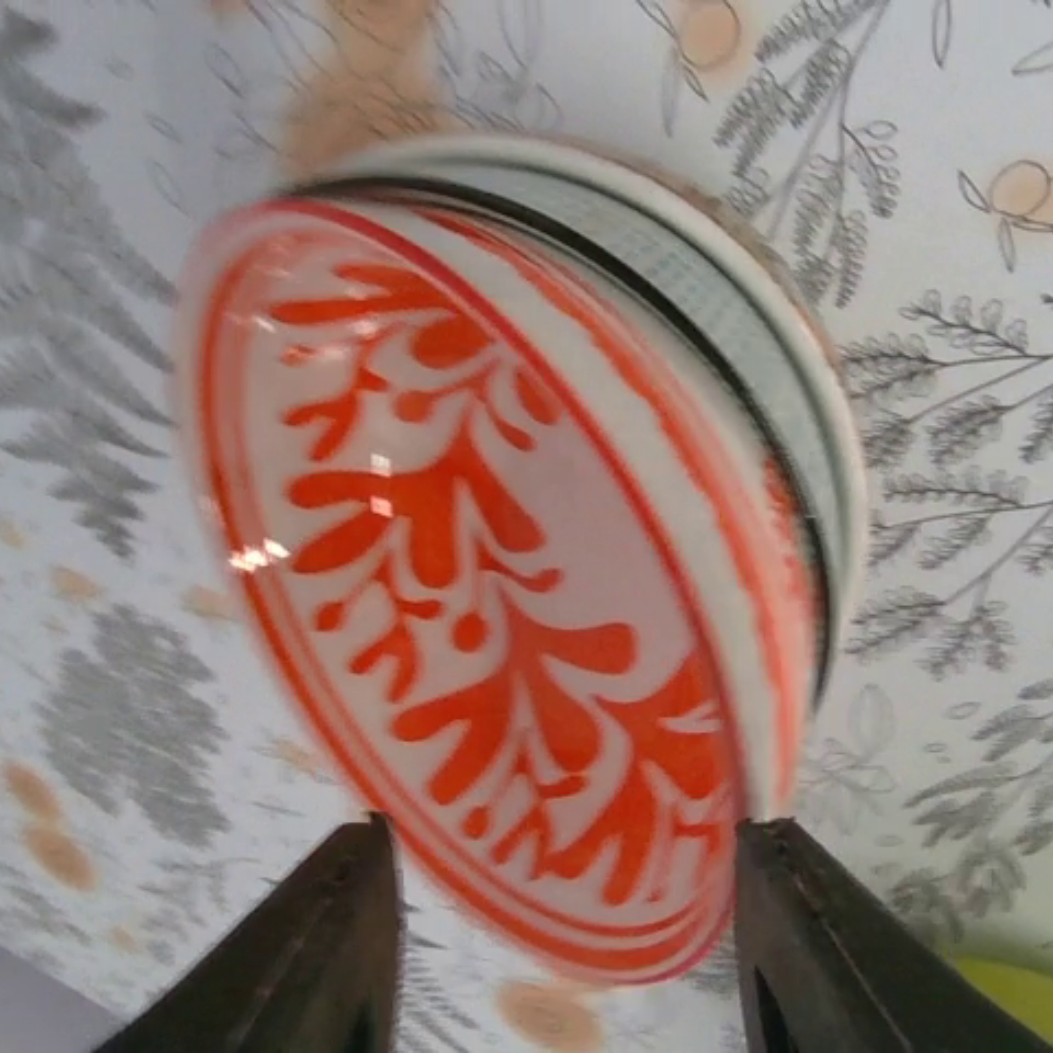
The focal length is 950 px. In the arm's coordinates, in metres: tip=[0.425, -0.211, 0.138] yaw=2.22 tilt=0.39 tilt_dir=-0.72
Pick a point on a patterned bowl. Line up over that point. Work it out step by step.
Patterned bowl: at (492, 571)
Where the gripper would land: (792, 409)
Error right in the picture ≈ -0.046 m
Error up in the picture ≈ -0.019 m
Picture right, in the arm's axes = (cos(yaw), sin(yaw)) = (cos(2.22), sin(2.22)) = (-0.605, 0.797)
Picture up, in the arm's axes = (-sin(yaw), cos(yaw)) = (-0.797, -0.605)
Move = error right × picture right + error up × picture up = -0.046 × (-0.605, 0.797) + (-0.019) × (-0.797, -0.605) = (0.043, -0.025) m
Target = tip + move = (0.425, -0.211) + (0.043, -0.025) = (0.468, -0.236) m
Length of the move = √(0.043² + (-0.025)²) = 0.050 m
Lined up already (within 0.02 m)? 0.050 ≥ 0.02, so no
